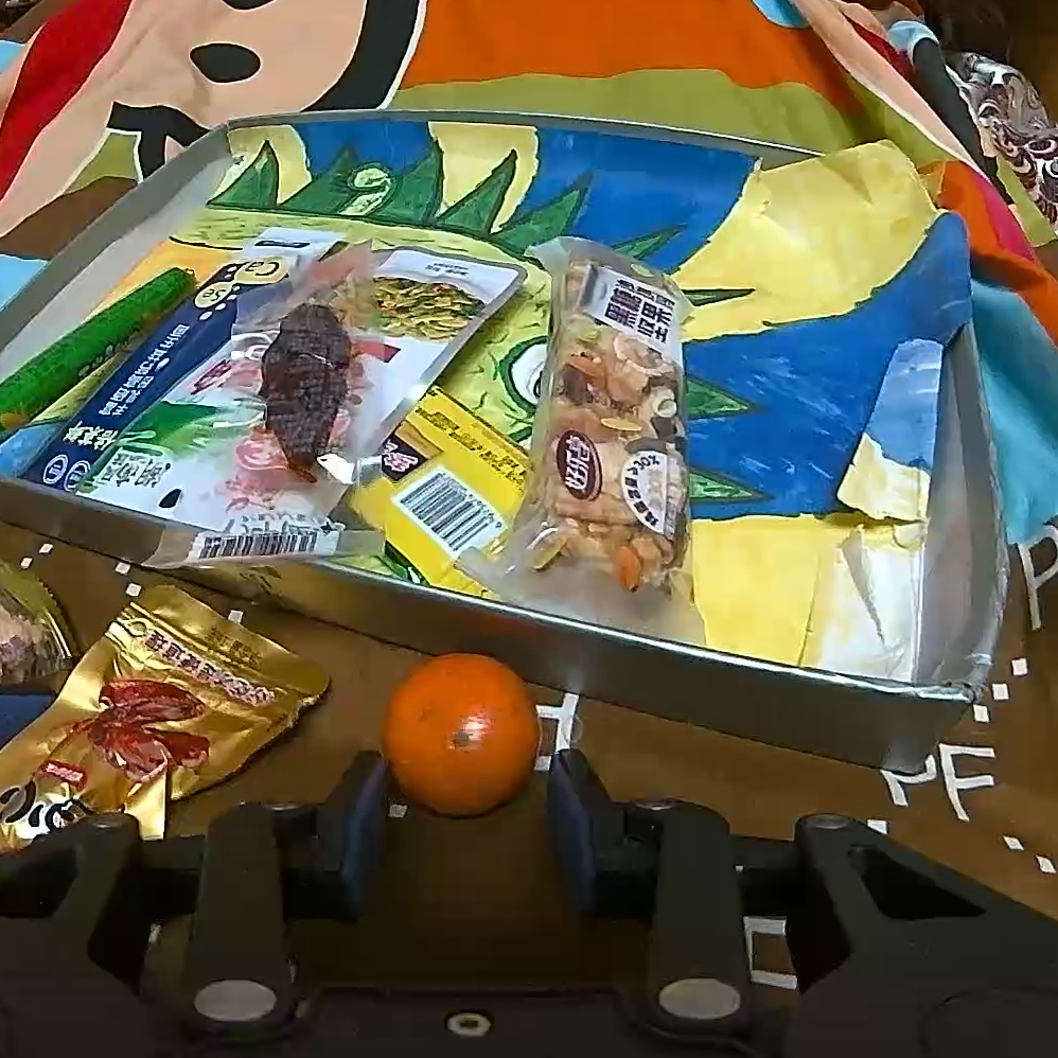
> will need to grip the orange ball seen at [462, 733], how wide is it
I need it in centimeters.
3.0 cm
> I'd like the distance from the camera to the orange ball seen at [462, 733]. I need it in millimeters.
142 mm
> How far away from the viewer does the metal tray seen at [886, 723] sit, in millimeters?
139 mm
